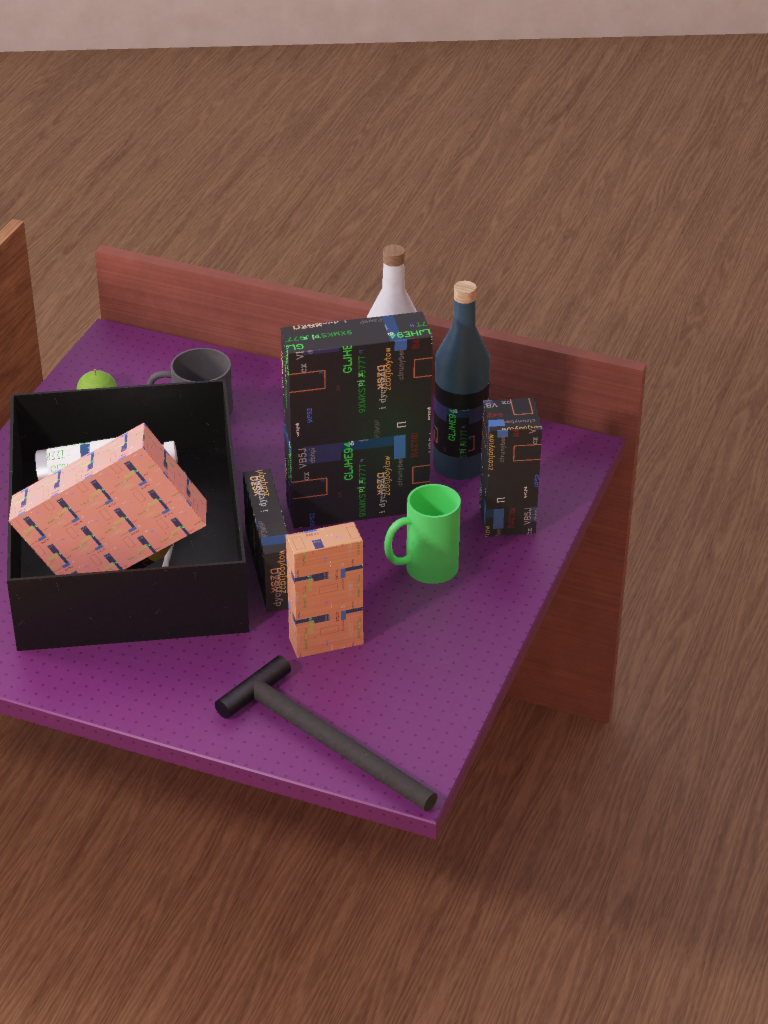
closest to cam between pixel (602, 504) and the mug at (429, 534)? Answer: the mug at (429, 534)
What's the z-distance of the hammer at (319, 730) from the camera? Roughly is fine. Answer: 2.6 meters
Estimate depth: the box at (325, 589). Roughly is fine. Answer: 2.7 meters
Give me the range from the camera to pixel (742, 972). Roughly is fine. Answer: 3.1 meters
